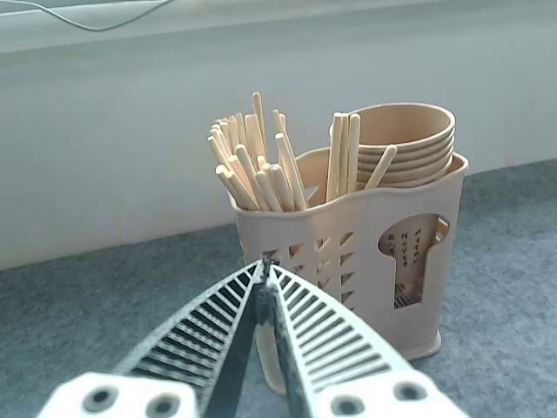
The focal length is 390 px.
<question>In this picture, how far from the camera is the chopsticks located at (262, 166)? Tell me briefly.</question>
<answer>Approximately 0.207 metres.</answer>
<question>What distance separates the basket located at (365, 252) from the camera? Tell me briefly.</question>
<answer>About 0.246 metres from the camera.</answer>
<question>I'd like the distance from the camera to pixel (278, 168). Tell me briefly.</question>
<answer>Roughly 0.199 metres from the viewpoint.</answer>
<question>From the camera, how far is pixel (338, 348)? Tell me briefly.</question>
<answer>Maybe 0.091 metres.</answer>
